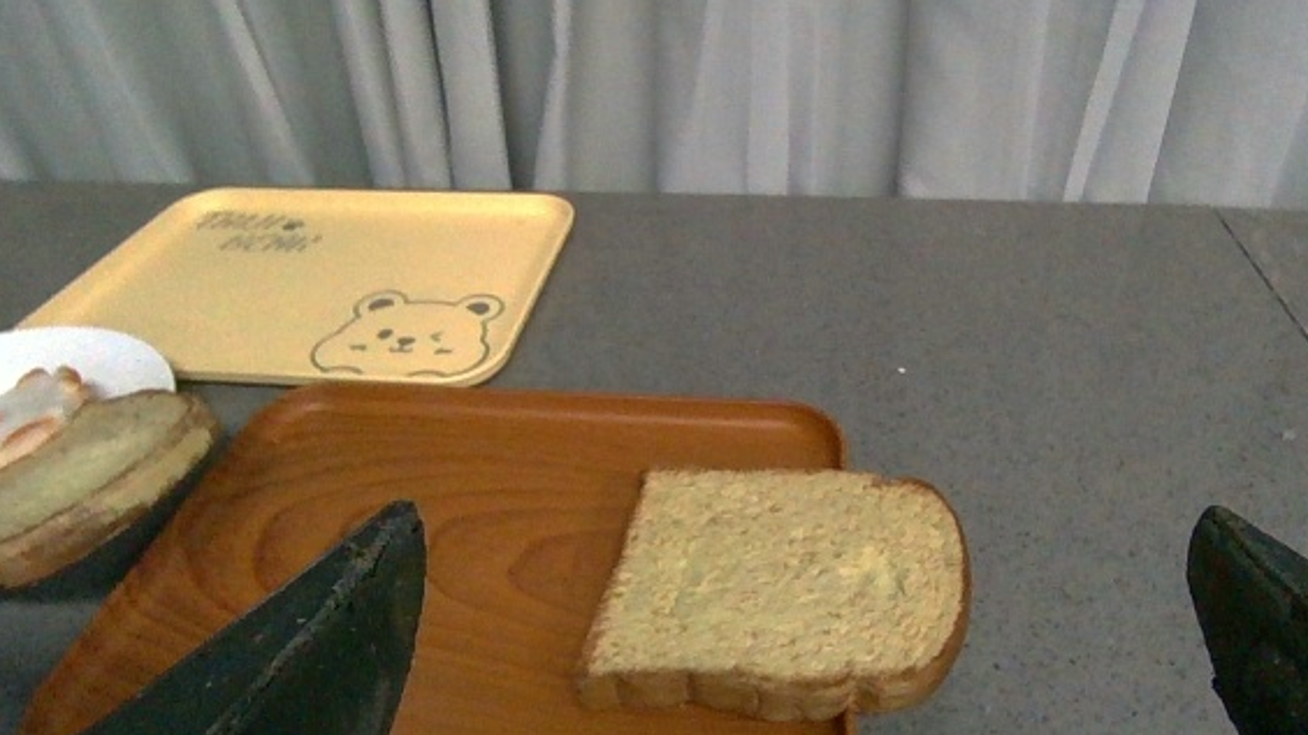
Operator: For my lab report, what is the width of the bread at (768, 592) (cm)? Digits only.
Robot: 14
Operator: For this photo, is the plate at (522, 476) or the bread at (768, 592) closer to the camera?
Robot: bread
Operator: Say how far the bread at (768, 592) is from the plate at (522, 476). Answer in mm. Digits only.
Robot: 153
